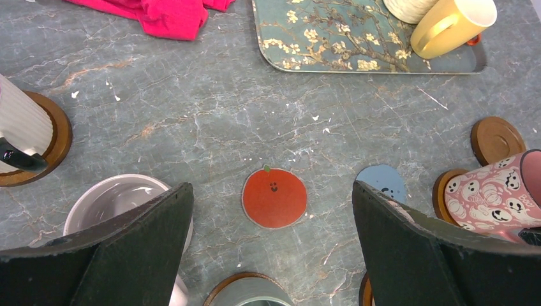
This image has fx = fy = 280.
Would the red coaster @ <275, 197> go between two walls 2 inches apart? no
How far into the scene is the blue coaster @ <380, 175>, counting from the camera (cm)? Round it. Somewhere near 41 centimeters.
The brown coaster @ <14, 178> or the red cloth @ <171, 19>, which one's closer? The brown coaster, I think.
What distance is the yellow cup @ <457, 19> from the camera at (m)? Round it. Maybe 0.40 meters.
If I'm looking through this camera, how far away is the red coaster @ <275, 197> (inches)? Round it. 14 inches or so.
